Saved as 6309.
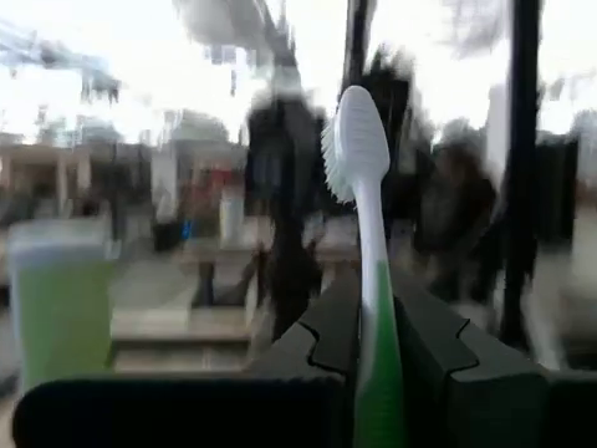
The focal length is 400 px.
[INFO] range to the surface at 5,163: 3.8 m
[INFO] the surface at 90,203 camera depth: 4.2 m
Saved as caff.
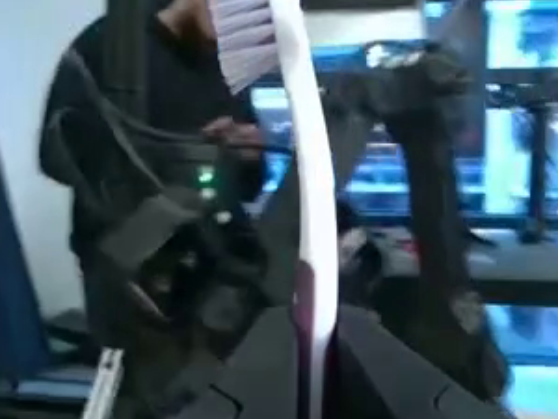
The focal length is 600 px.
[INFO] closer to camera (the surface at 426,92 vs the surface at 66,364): the surface at 426,92
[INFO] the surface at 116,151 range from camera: 0.6 m
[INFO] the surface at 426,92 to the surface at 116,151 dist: 0.3 m
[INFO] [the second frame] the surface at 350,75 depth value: 0.5 m
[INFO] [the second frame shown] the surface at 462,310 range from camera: 0.6 m
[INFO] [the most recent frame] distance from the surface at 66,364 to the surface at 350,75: 3.0 m
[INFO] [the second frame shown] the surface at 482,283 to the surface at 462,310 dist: 0.5 m
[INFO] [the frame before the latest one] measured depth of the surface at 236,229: 1.9 m
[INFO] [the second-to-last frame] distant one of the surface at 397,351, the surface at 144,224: the surface at 144,224
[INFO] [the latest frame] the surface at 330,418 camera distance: 0.1 m
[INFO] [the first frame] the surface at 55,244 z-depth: 0.5 m
